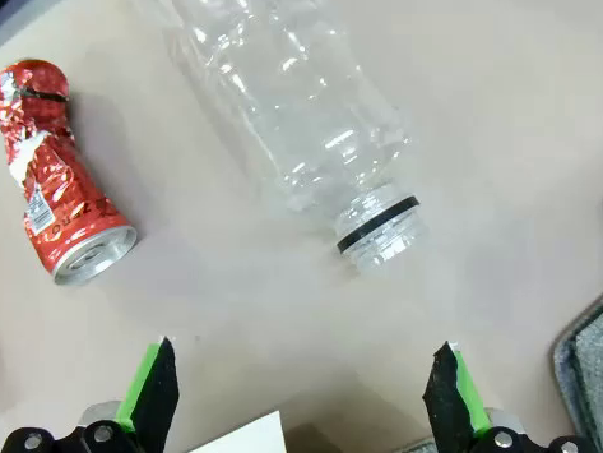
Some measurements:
the crushed red can at column 58, row 193 distance from viewpoint: 0.212 m
depth excess of pixel column 68, row 33 over pixel column 64, row 120: 0.039 m
point-to-point distance the crushed red can at column 58, row 193–pixel column 100, row 70: 0.104 m
pixel column 574, row 355 distance from lens: 0.209 m
camera depth of pixel column 435, row 314: 0.233 m
lens-to-pixel column 100, row 70 distance: 0.271 m
pixel column 541, row 391 depth from viewpoint: 0.221 m
pixel column 159, row 405 depth from viewpoint: 0.122 m
